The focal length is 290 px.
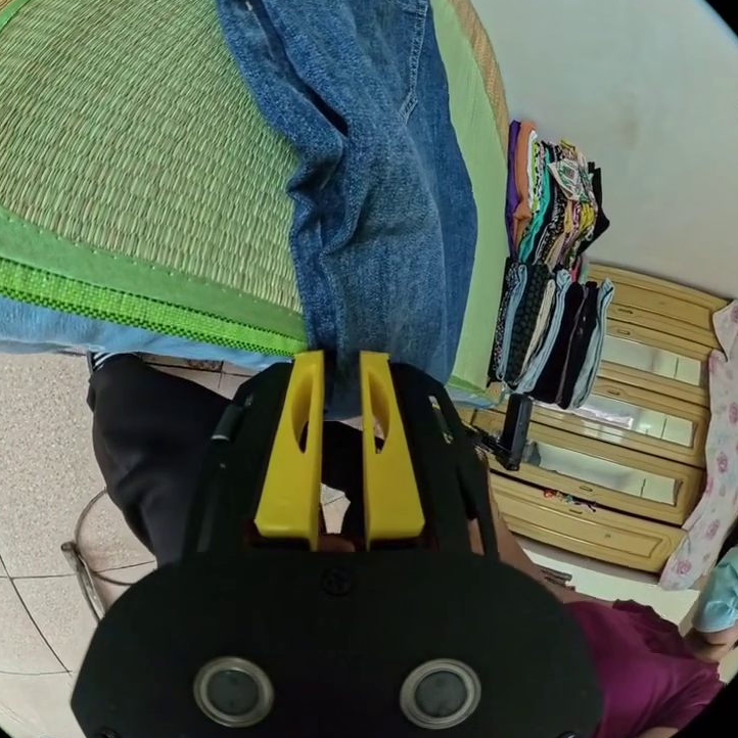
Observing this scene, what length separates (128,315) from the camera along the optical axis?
100 millimetres

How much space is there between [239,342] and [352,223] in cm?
9.8

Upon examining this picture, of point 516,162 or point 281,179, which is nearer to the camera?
point 281,179

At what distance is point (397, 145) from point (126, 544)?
1.034m

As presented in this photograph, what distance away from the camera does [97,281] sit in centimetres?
8.3

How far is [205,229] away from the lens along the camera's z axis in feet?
0.395

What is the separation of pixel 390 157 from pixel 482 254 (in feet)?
1.952

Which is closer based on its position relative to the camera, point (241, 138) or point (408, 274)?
point (241, 138)

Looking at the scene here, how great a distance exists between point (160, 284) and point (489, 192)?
79.3cm

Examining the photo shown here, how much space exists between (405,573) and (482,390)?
3.312ft

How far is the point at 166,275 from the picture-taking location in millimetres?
109

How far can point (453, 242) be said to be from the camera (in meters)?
0.386

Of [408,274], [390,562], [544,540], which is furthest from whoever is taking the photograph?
[544,540]

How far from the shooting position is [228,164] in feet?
0.391

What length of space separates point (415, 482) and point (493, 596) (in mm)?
36

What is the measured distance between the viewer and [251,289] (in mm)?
151

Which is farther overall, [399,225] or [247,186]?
[399,225]

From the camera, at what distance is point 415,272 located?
0.862ft

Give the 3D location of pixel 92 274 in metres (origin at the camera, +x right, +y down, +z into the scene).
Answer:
(-0.114, -0.040, 0.081)

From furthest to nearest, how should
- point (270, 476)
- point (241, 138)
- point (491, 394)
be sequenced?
point (491, 394) → point (241, 138) → point (270, 476)

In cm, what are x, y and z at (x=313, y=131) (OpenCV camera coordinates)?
(-2.4, -11.8, 11.3)

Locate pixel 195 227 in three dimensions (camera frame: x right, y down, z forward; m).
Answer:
(-0.084, -0.070, 0.116)

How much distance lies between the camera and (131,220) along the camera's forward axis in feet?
0.290
